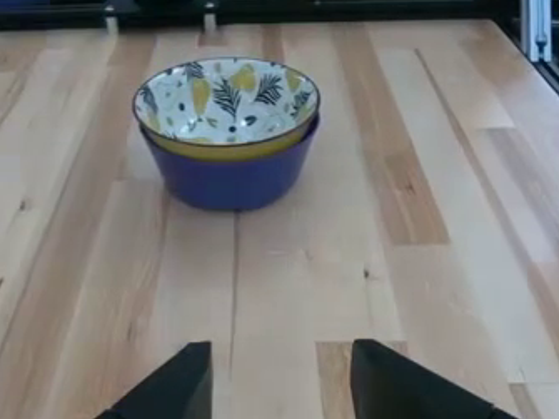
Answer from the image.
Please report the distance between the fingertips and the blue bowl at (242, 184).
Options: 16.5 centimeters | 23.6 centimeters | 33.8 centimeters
23.6 centimeters
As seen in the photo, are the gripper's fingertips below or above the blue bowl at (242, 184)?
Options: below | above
below
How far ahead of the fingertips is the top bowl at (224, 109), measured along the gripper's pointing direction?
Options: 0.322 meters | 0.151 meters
0.322 meters
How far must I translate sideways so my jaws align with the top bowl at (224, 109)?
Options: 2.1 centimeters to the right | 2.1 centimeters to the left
2.1 centimeters to the left
